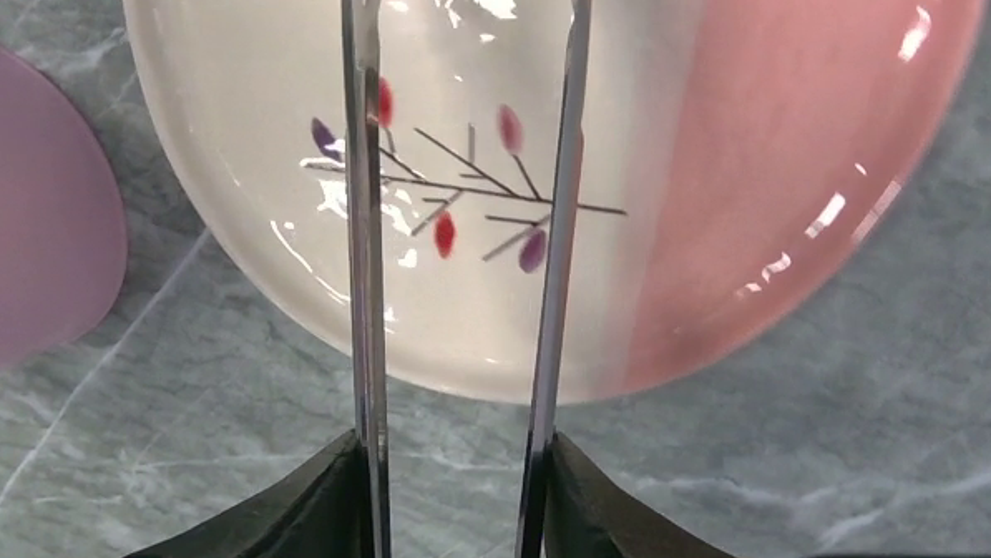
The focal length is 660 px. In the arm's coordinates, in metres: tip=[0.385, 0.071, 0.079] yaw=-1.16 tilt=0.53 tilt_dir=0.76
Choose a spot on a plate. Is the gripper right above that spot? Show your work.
Plate: at (712, 168)
Where the gripper would land: (498, 355)
Offset right in the picture ≈ 0.055 m
Offset up in the picture ≈ 0.057 m
Picture right, in the arm's axes = (cos(yaw), sin(yaw)) = (cos(-1.16), sin(-1.16)) = (0.399, -0.917)
Picture up, in the arm's axes = (-sin(yaw), cos(yaw)) = (0.917, 0.399)
Move = offset right · picture right + offset up · picture up = 0.055 · (0.399, -0.917) + 0.057 · (0.917, 0.399) = (0.074, -0.028) m
New position = tip + move = (0.385, 0.071) + (0.074, -0.028) = (0.459, 0.043) m
Distance to move = √(0.074² + (-0.028)²) = 0.079 m
Lined up (within 0.02 m)? 0.079 ≥ 0.02, so no
